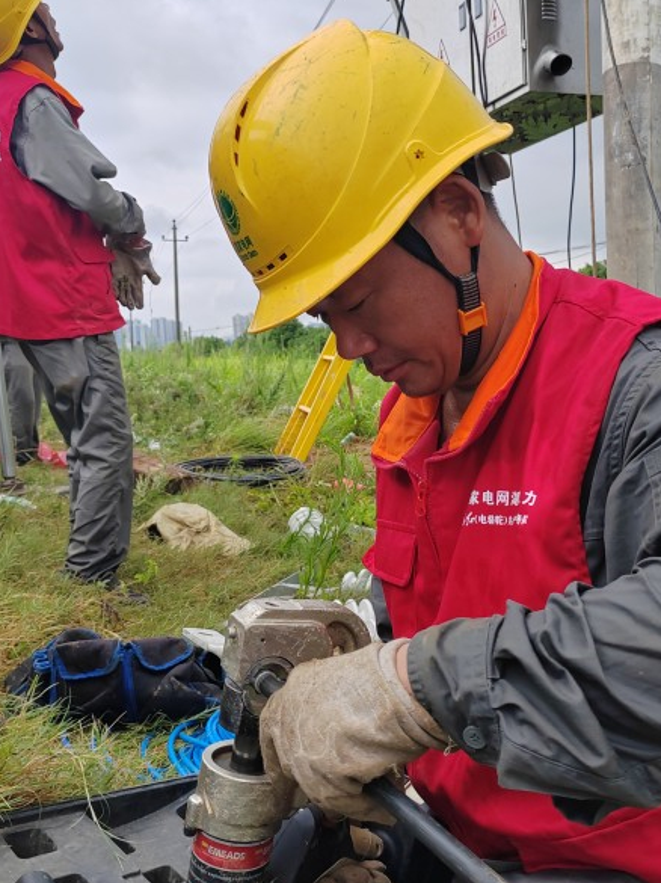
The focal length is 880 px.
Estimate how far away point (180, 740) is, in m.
2.549
